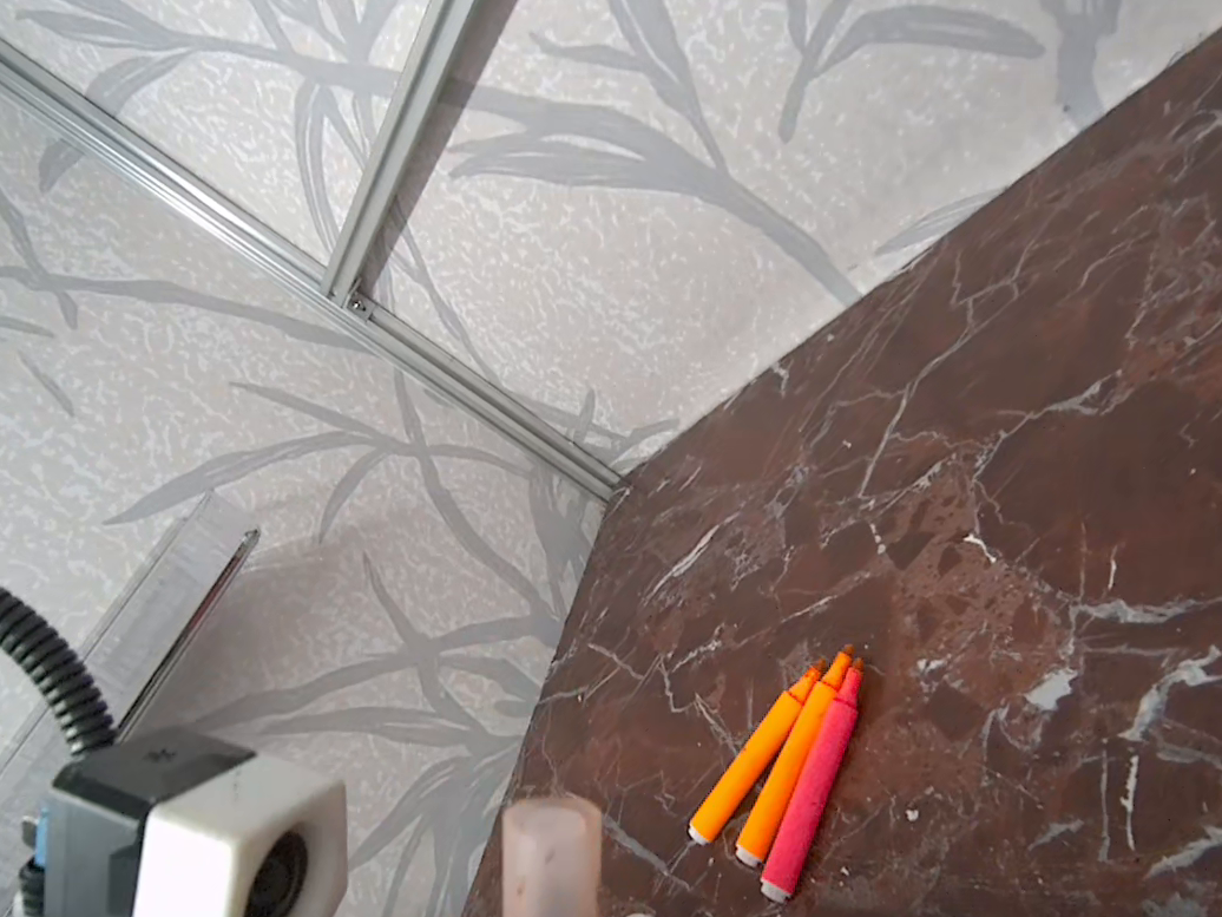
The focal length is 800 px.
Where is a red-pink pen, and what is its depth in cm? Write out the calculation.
Pixel: (821, 772)
Edge pixels: (772, 900), (856, 669)
Span in the image = √((856 - 772)² + (900 - 669)²) = 246 px
True span ≈ 11.8 cm
Distance = focal length · true span / span in the image = 800 · 11.8 / 246 = 38.4 cm
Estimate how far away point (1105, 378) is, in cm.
38.9
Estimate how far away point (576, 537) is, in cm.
99.0
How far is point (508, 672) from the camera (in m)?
0.895
